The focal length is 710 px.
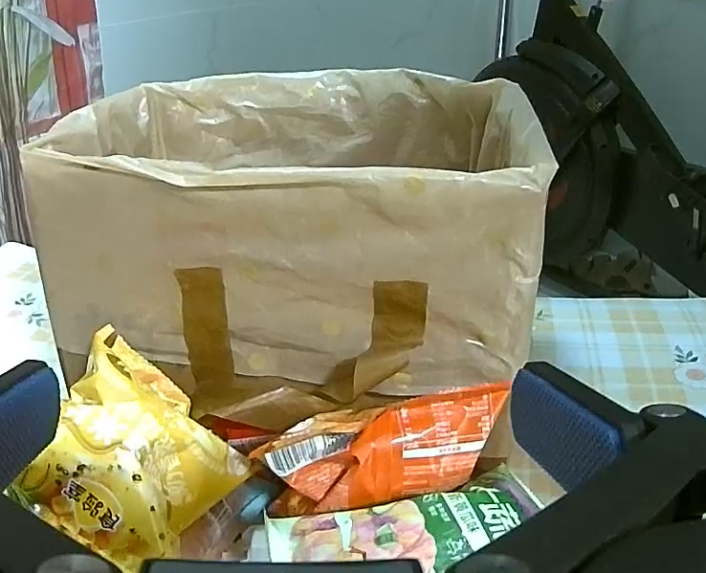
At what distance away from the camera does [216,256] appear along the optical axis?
1.218ft

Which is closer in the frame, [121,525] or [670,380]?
[121,525]

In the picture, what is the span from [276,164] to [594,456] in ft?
1.540

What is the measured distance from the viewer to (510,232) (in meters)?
0.343

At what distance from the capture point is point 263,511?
1.301ft

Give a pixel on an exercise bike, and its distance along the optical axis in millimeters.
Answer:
[698, 218], 1152 millimeters

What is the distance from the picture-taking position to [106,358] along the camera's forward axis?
364mm

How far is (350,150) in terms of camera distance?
0.530m

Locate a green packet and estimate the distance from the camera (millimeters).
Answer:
[386,533], 306 millimeters

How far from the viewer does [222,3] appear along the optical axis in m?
1.282

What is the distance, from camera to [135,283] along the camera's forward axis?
1.278ft

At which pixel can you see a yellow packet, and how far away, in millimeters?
(128, 469), 312 millimeters

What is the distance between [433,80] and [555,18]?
97.7 centimetres

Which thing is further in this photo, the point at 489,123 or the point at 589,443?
the point at 489,123

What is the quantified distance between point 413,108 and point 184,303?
0.767 ft

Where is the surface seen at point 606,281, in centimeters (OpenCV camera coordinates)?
(58.0, 0.0, 156.3)

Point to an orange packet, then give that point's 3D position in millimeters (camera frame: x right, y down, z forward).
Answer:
(386,446), at (16, 76, 333)

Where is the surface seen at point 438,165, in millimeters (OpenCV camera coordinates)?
(65, -90, 525)

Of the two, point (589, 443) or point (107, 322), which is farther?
point (107, 322)

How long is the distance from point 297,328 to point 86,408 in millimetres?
121

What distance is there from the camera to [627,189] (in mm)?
1368
